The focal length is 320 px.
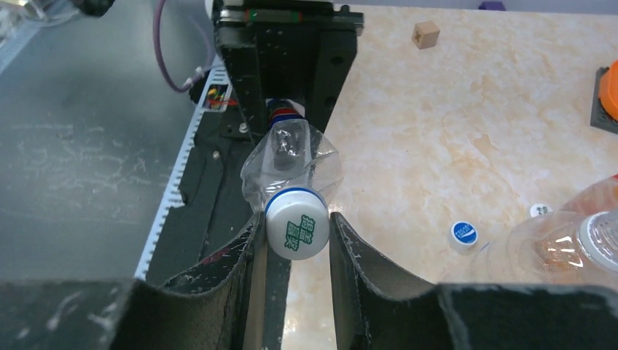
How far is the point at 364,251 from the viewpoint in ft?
0.309

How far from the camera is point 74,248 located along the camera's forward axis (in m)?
0.355

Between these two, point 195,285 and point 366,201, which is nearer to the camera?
point 195,285

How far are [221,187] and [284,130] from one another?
21.7 cm

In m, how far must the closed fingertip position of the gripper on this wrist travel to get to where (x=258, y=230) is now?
0.028

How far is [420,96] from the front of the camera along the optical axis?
47.7 centimetres

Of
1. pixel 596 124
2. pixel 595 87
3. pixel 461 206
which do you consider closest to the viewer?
pixel 461 206

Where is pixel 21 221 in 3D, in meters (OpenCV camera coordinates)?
(-0.344, 0.053, 0.373)

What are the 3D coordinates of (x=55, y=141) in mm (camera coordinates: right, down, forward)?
(-355, -50, 434)

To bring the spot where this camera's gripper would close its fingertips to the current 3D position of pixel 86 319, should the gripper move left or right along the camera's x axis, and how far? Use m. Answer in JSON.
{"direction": "left", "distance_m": 0.018}

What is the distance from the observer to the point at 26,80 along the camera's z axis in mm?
500

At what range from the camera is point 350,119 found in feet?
1.496

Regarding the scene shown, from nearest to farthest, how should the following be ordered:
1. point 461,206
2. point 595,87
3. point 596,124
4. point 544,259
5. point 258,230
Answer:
point 258,230 < point 544,259 < point 461,206 < point 596,124 < point 595,87

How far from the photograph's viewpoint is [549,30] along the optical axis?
0.557 meters

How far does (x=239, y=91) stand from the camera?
192 millimetres

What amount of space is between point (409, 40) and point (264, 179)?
0.481 m

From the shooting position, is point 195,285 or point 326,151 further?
point 326,151

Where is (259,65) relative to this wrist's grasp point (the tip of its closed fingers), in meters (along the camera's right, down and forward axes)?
(-0.027, -0.089, 0.045)

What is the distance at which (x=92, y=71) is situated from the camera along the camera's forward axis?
0.509 meters

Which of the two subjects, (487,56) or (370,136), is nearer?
(370,136)

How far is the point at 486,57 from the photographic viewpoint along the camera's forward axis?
1.707 feet

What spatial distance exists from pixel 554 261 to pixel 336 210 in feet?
0.758

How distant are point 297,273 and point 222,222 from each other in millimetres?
271

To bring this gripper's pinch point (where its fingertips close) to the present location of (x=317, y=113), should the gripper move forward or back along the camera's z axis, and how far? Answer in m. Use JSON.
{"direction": "forward", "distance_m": 0.059}

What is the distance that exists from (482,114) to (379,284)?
0.463 m

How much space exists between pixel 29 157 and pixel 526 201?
0.648 m

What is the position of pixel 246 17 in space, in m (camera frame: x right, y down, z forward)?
(-0.033, -0.085, 0.166)
